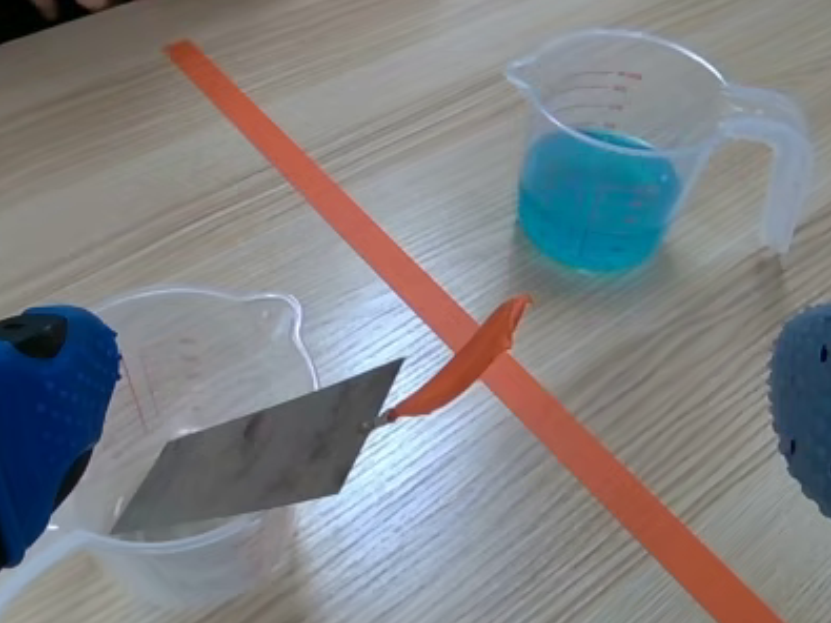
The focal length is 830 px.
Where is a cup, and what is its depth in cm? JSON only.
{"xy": [632, 110], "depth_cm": 41.6}
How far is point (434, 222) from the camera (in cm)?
42.9
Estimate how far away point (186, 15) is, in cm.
54.6
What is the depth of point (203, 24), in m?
0.541
